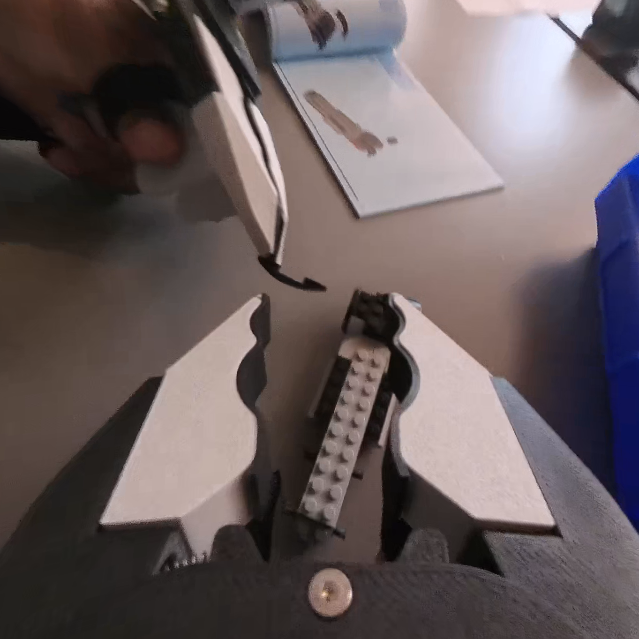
**Could you figure out which of the spot at column 125, row 221 and the spot at column 142, row 480 is farther away?**
The spot at column 125, row 221.

**How far is the spot at column 609, row 260 from where the picture was taken?**
8.4 inches.

**How far back from the lens is the spot at column 623, row 324?**
7.2 inches.

**what is distance of the spot at column 457, row 246 to the camera**
10.1 inches.

**Next: depth of the spot at column 407, row 252 minus depth of the spot at column 348, row 344.**
2.3 inches.

**need distance the spot at column 142, row 480 to the spot at column 457, row 246**
9.4 inches.

